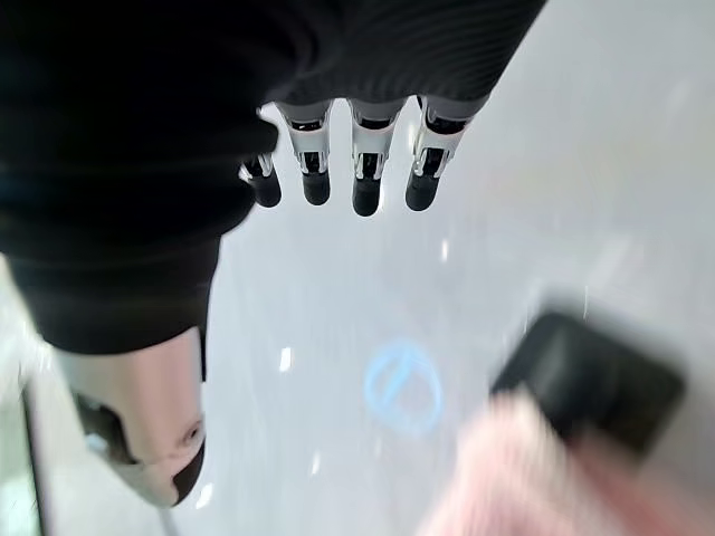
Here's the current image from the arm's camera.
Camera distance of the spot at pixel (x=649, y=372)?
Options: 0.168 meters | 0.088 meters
0.168 meters
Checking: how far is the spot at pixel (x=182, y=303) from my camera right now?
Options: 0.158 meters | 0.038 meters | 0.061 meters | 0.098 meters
0.061 meters
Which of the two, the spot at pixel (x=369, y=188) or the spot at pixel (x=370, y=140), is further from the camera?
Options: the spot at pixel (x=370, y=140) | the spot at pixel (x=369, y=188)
the spot at pixel (x=369, y=188)
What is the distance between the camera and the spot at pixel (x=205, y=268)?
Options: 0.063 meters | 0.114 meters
0.063 meters
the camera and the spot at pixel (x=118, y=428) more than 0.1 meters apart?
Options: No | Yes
No
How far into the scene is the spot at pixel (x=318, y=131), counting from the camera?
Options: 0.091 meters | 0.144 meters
0.144 meters
